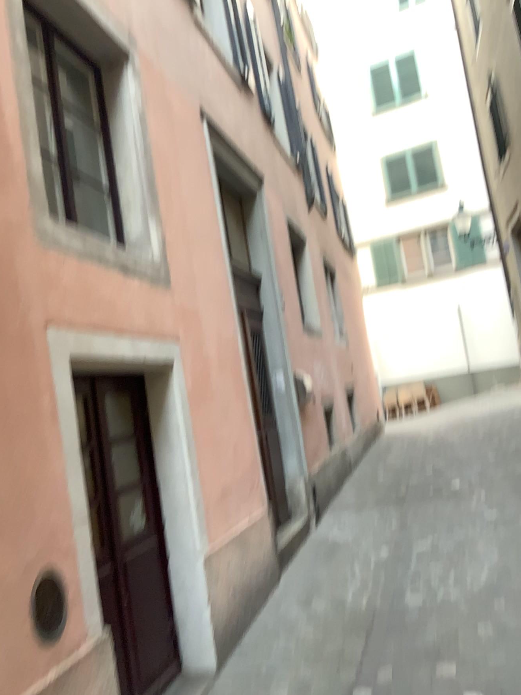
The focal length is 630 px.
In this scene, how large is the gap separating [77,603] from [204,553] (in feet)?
4.00

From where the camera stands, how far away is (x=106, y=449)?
3.10 metres

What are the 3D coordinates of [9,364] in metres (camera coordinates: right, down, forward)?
(-0.84, 0.06, 2.12)

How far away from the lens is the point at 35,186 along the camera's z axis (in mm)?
2471

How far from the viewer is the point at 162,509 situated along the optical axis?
3.43m

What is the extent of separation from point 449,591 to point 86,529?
2.64 metres

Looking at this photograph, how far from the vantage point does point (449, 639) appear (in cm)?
340

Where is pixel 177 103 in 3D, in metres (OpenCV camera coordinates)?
(-0.58, -1.70, 4.43)

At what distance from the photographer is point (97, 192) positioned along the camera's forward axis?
381 cm

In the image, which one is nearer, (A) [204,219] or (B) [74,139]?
(B) [74,139]

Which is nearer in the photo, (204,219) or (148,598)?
(148,598)

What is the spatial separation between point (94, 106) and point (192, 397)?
1.85 meters

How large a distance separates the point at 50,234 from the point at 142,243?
100 cm

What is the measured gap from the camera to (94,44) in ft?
11.7

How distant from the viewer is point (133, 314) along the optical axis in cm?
312

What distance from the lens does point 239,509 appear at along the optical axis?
4174 millimetres

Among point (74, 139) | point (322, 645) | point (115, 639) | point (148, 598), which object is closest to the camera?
point (115, 639)

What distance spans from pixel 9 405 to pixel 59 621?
0.75 meters

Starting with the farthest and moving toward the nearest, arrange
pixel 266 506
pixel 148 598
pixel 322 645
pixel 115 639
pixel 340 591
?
pixel 266 506 > pixel 340 591 > pixel 322 645 > pixel 148 598 > pixel 115 639

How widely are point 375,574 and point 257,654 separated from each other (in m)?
1.35

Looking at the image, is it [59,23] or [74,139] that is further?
[74,139]

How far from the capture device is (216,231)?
4682 millimetres

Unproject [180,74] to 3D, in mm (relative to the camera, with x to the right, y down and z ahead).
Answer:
(-606, -2073, 4810)
